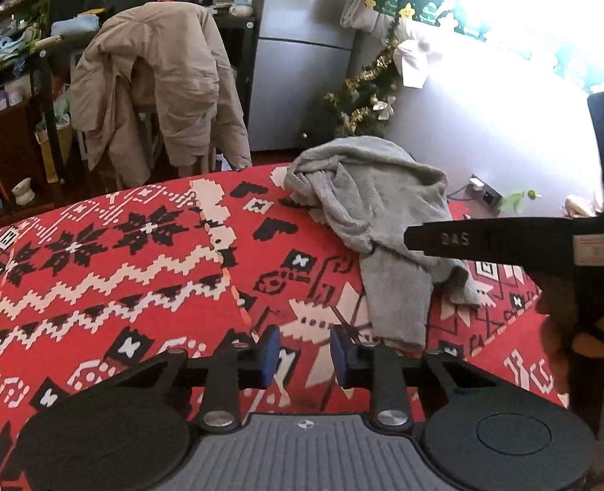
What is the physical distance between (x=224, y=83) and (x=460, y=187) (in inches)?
36.89

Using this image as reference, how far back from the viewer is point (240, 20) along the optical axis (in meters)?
0.988

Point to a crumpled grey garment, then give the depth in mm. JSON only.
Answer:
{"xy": [370, 201], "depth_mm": 266}

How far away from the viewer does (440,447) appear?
4.4cm

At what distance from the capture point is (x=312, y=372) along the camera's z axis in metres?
0.172

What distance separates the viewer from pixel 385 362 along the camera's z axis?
8.5 centimetres

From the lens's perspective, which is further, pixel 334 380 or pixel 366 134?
pixel 366 134

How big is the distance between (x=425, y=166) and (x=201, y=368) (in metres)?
0.286

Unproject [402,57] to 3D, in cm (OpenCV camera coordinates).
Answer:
(40.5, -77.6, 96.9)

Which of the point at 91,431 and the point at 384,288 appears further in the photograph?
the point at 384,288

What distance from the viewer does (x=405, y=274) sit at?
0.737 feet

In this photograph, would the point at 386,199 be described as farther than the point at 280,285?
Yes

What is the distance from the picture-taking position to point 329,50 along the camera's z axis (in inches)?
48.43

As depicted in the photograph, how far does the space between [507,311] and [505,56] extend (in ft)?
2.818

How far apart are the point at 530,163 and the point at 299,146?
115.8cm

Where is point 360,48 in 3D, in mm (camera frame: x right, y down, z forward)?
(289, -1011, 1233)

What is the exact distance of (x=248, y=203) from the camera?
11.69 inches

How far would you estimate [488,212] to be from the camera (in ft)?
2.968
